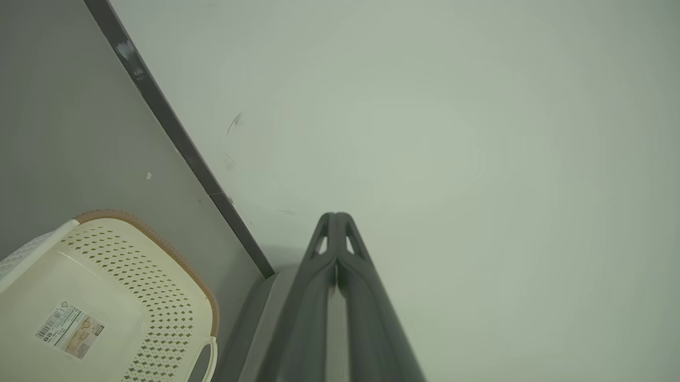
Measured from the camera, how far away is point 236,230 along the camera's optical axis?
2.352 feet

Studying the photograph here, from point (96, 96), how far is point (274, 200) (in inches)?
15.30

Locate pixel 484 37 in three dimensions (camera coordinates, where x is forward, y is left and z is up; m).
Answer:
(0.397, -0.224, 0.228)

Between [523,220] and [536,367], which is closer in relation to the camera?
[523,220]

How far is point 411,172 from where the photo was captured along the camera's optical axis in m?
0.551

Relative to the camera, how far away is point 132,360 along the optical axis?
0.388 metres

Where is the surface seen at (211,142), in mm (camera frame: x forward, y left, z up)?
(576, 285, 91)

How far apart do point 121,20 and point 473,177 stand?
28.83 inches

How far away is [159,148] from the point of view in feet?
1.741

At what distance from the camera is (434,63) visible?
1.409ft

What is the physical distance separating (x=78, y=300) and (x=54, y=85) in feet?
1.051

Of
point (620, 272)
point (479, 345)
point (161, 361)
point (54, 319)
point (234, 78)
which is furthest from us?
point (479, 345)

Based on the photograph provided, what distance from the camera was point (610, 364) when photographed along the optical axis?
84.3cm

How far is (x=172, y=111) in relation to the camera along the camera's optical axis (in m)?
0.542

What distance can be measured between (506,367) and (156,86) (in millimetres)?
1423

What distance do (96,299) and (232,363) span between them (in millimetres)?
297

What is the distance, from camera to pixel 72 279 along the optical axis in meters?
0.346

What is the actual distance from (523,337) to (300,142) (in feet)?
3.082

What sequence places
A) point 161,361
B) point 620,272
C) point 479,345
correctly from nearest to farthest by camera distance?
point 161,361, point 620,272, point 479,345

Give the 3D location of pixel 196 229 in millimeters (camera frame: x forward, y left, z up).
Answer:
(591, 327, -107)

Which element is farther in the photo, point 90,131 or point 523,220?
point 523,220

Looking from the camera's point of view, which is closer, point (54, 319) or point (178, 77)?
point (54, 319)

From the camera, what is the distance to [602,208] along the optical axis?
516 mm
